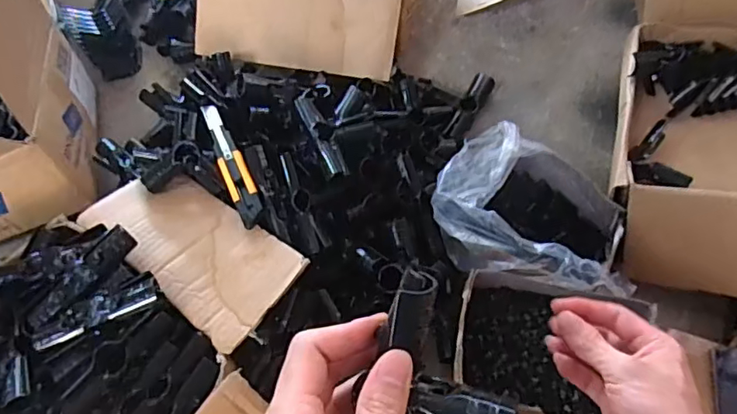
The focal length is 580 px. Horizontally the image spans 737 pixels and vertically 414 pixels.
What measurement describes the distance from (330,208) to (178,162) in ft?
0.636

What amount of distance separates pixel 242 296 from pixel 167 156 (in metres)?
0.207

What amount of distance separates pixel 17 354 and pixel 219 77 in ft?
1.476

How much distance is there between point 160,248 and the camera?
67.2 cm

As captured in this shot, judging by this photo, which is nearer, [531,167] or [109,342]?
[109,342]

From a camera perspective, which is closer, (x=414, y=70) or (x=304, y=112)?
(x=304, y=112)

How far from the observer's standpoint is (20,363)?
1.867 ft

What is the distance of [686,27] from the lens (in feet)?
2.641

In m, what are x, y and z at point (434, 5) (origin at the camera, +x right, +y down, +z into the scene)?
(0.116, -0.353, 1.011)

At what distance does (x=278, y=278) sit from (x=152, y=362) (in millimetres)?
156

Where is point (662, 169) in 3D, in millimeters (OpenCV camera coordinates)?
(357, -46, 698)

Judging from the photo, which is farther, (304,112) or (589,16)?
(589,16)

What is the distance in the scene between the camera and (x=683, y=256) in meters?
0.703

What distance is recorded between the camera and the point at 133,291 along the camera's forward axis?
588mm

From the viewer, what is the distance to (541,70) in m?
0.937

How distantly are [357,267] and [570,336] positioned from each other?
317mm

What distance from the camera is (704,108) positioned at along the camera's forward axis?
29.67 inches

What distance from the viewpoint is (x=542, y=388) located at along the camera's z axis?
0.647m

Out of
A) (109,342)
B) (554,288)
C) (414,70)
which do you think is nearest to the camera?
(109,342)

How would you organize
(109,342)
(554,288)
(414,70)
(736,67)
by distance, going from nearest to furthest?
1. (109,342)
2. (554,288)
3. (736,67)
4. (414,70)

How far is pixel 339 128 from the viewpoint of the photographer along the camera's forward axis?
709 mm

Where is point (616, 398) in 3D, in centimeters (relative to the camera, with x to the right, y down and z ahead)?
(17.1, 13.2, 39.8)

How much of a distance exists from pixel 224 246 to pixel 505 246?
1.080 ft
